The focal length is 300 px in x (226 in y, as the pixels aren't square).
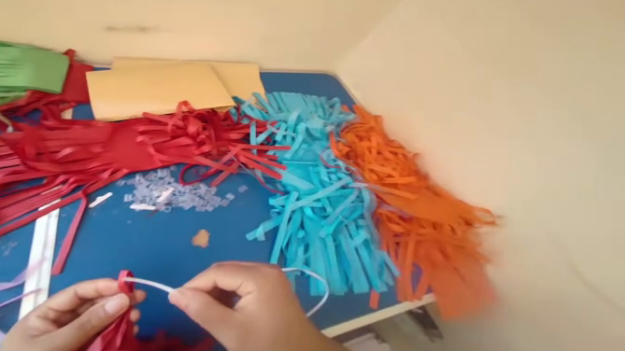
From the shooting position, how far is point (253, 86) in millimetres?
587

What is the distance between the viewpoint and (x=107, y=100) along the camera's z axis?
1.280 feet

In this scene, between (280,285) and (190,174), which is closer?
(280,285)

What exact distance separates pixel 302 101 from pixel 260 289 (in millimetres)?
483

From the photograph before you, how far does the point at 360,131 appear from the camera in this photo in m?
0.607

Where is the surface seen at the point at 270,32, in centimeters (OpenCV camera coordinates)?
(-7.4, -36.4, 50.7)

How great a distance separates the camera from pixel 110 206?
365 millimetres

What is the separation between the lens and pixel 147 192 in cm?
39.0

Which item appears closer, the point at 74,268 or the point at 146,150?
the point at 74,268

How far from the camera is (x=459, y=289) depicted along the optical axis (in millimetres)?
588

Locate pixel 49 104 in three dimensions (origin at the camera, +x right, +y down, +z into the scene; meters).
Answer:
(-0.395, -0.132, 0.358)

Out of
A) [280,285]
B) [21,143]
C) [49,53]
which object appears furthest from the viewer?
[49,53]

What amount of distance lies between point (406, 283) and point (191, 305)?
0.353 m

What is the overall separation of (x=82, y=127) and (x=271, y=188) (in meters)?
0.315

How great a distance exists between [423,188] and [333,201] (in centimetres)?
17.5

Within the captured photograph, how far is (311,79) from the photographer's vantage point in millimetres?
705

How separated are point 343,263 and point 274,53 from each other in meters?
0.513

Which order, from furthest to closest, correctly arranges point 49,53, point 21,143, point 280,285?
point 49,53
point 21,143
point 280,285

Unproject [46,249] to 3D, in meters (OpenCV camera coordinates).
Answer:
(-0.300, 0.115, 0.317)

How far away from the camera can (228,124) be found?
0.481m

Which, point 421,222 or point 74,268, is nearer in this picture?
point 74,268

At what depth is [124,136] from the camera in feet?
1.295

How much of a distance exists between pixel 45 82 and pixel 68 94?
3.9cm
